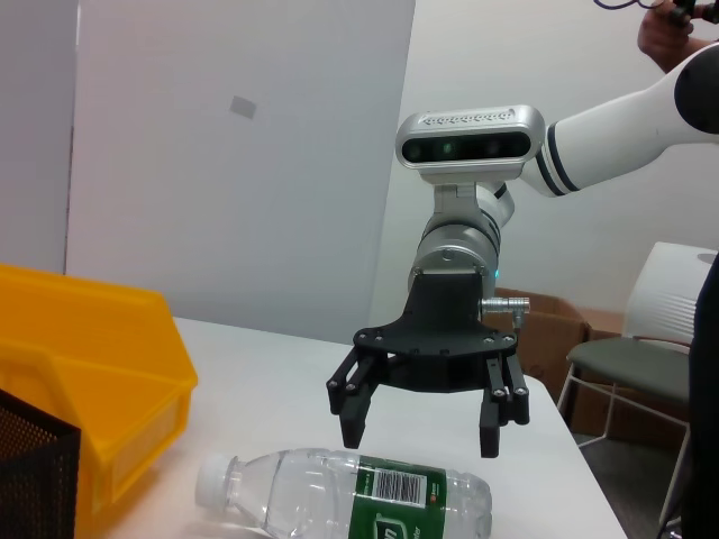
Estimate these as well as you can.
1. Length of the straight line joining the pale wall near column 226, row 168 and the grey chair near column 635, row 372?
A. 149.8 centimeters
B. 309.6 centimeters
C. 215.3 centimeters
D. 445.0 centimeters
A
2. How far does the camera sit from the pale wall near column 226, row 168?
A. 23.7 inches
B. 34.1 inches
B
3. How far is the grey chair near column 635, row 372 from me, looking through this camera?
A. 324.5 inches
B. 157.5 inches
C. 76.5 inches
C
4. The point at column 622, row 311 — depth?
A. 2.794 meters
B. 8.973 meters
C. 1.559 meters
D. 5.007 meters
A
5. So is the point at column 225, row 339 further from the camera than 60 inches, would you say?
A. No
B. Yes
A
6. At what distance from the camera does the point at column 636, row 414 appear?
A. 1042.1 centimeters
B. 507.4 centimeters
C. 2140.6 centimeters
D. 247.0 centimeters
D
